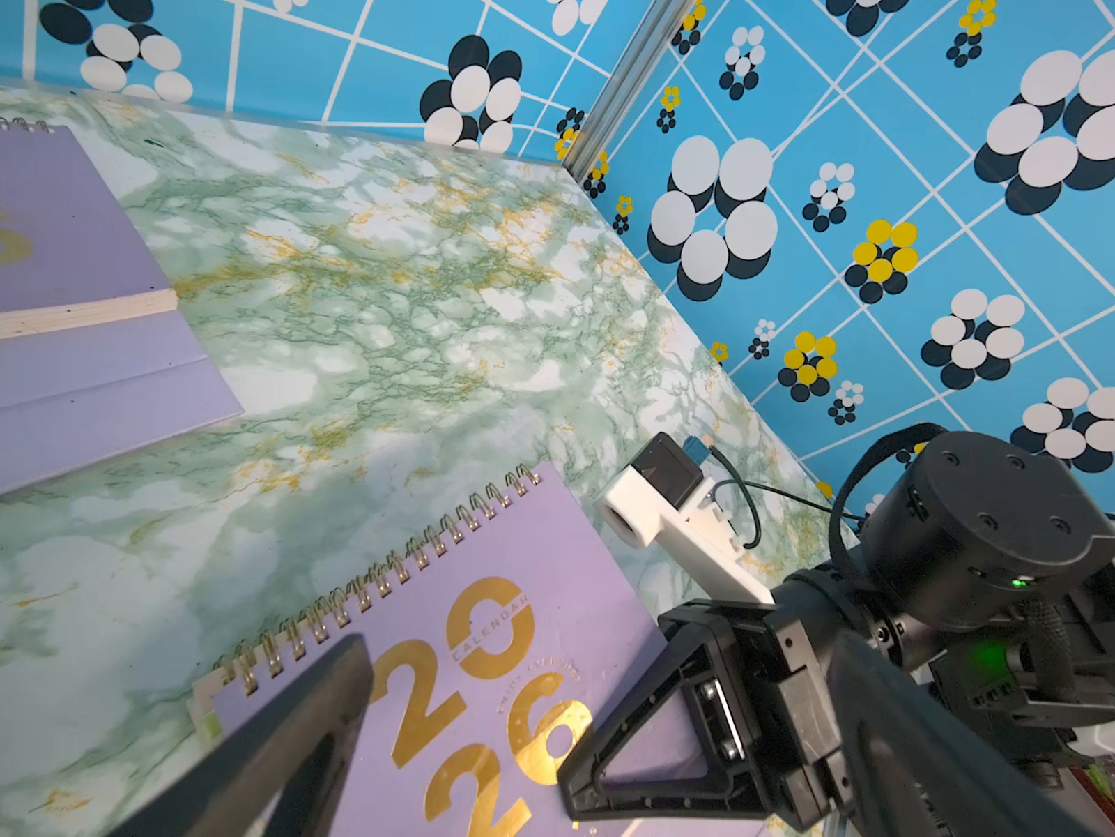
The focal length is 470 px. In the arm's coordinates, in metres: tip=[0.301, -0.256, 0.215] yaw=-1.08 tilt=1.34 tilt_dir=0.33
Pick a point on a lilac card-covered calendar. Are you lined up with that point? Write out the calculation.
Lilac card-covered calendar: pixel (506, 626)
Going straight down, the gripper lands at: (388, 775)
Offset right in the image ≈ 0.027 m
Offset up in the image ≈ 0.047 m
Image right, in the arm's axes = (cos(yaw), sin(yaw)) = (cos(-1.08), sin(-1.08)) = (0.471, -0.882)
Image up, in the arm's axes = (-sin(yaw), cos(yaw)) = (0.882, 0.471)
Move = offset right × image right + offset up × image up = 0.027 × (0.471, -0.882) + 0.047 × (0.882, 0.471) = (0.054, -0.002) m
Target = tip + move = (0.301, -0.256) + (0.054, -0.002) = (0.355, -0.258) m
Distance to move = √(0.054² + (-0.002)²) = 0.054 m
Lined up (within 0.02 m)? 0.054 ≥ 0.02, so no
